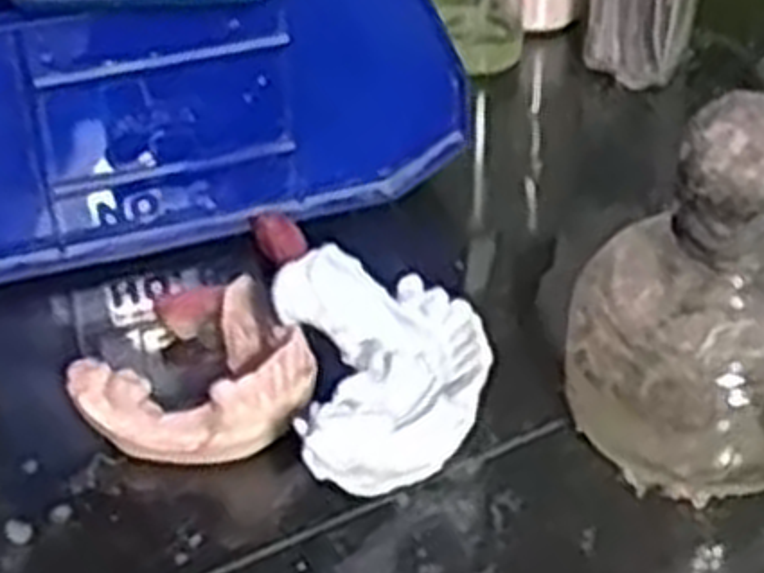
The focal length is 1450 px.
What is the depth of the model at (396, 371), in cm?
38.3
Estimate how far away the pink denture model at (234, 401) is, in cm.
39.5
